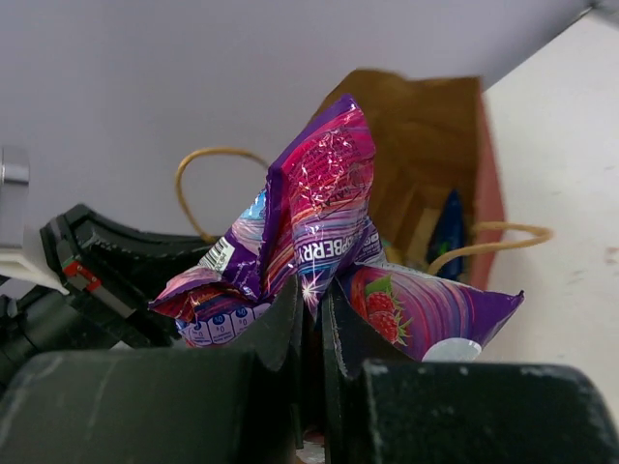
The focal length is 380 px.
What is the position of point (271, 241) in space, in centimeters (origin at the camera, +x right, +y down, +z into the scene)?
(-1.7, 0.1, 13.8)

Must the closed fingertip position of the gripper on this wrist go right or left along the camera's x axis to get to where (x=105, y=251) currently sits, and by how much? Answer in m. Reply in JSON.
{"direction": "left", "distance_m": 0.114}

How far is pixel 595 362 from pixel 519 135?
30.3 centimetres

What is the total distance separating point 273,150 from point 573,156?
0.394 m

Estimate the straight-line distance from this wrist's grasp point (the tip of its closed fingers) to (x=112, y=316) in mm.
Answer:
134

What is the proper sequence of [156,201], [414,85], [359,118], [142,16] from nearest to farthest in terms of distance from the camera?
[359,118] < [414,85] < [142,16] < [156,201]

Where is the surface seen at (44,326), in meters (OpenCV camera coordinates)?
(-0.151, 0.049, 0.208)

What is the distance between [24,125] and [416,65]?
48.4 cm

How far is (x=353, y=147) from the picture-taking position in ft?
0.404

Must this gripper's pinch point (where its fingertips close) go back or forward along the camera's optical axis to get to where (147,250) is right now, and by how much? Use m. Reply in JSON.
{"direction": "forward", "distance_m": 0.074}

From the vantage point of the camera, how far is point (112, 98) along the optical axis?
408mm

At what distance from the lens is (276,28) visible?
0.423m

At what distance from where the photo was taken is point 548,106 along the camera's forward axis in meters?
0.518

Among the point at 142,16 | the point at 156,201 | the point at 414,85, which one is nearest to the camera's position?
the point at 414,85

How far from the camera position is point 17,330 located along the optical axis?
0.207 m

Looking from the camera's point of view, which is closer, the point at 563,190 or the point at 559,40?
the point at 563,190

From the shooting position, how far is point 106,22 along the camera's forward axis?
35.6 centimetres

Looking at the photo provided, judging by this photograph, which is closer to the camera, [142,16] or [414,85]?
[414,85]

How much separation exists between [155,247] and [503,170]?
1.516 feet

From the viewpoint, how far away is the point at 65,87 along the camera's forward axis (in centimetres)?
38.0

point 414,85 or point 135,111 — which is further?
point 135,111

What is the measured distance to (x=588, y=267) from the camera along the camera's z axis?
1.373ft

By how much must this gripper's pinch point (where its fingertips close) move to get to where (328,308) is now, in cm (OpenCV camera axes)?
(0.4, 0.2, -4.5)

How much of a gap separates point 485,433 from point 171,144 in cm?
50.7

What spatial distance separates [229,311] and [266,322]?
52mm

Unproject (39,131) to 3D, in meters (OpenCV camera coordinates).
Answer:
(-0.296, -0.113, 0.399)

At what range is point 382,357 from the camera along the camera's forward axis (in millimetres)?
33
